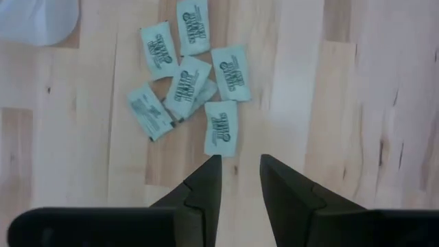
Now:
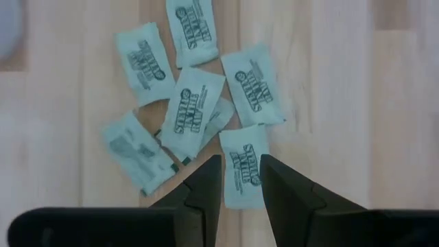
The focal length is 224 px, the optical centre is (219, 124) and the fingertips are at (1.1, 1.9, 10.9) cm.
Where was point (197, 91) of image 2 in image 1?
[192, 73]
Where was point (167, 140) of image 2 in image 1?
[169, 105]
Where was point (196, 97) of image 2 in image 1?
[191, 77]
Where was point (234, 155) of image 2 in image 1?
[214, 119]
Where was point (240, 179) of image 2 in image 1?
[216, 136]
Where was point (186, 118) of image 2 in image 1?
[183, 91]
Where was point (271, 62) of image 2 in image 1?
[246, 57]
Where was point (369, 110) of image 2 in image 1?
[312, 98]
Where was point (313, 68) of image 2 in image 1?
[276, 64]
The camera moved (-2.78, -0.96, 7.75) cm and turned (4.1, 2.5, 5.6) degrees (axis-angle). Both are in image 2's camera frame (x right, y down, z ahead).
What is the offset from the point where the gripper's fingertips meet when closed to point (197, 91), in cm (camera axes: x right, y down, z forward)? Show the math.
In image 1: (192, 73)
Lens distortion: small
With the camera's turn undone = (192, 73) rotated by (-4.1, -2.5, -5.6) degrees = (178, 93)
Shift in x = 178 - 197 = -19 px
Pixels from centre = 178 - 219 = -41 px
Depth = (focal length · move right - pixels from centre · move ahead) / shift = (224 · (-2.78) - (-41) · 7.75) / (-19) = (-622.72 - (-317.75)) / (-19) = -304.97 / (-19) = 16.1 cm
Right of the camera = (x - centre x) · depth / focal length = (197 - 219) · 16.1 / 224 = -1.6 cm
Down from the camera = (y - centre y) · depth / focal length = (91 - 124) · 16.1 / 224 = -2.4 cm
From the fingertips = (right, down, depth) - fingertips = (-1.6, -2.4, 16.1) - (1.1, 1.9, 10.9) = (-2.7, -4.3, 5.2) cm
Between the fingers? no
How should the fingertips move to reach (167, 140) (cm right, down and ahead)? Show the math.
In image 1: (169, 105)
Lens distortion: small, but there's too little parallax to triangulate reliably
Estimated depth ≈ 16.5 cm
Right of the camera = (x - centre x) · depth / focal length = (167 - 219) · 16.5 / 224 = -3.8 cm
Down from the camera = (y - centre y) · depth / focal length = (140 - 124) · 16.5 / 224 = 1.2 cm
From the fingertips = (right, down, depth) - fingertips = (-3.8, 1.2, 16.5) - (1.1, 1.9, 10.9) = (-4.9, -0.7, 5.6) cm
Between the fingers? no
